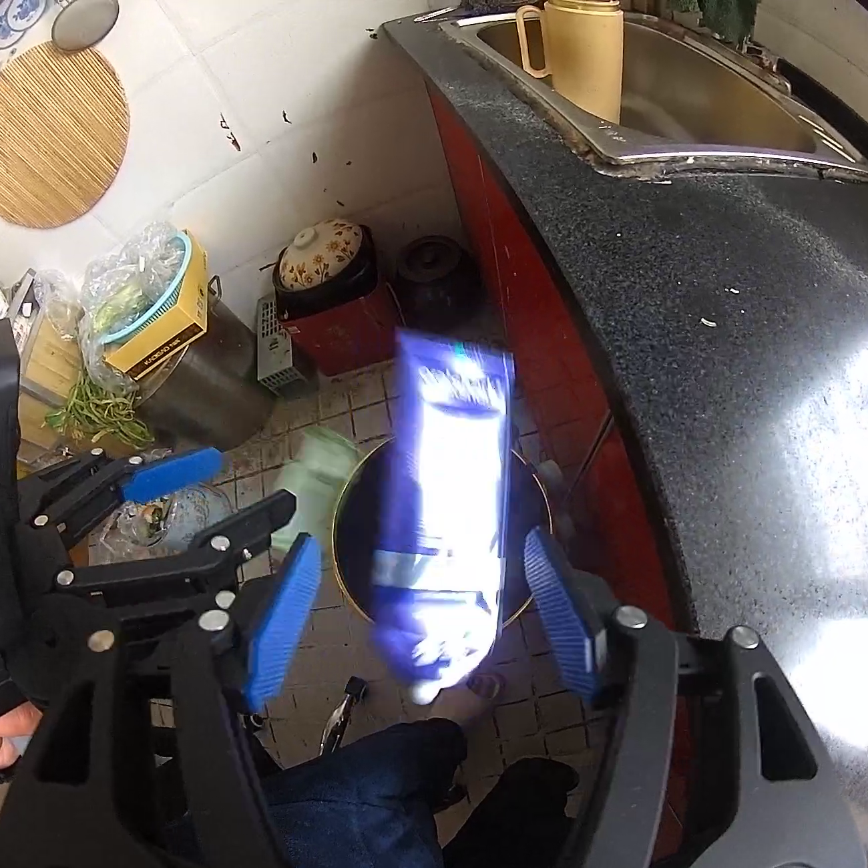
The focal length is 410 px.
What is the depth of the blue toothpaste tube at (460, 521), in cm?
16.1
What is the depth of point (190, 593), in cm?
11.5
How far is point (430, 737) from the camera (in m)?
0.52
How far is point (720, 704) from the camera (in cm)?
5.4
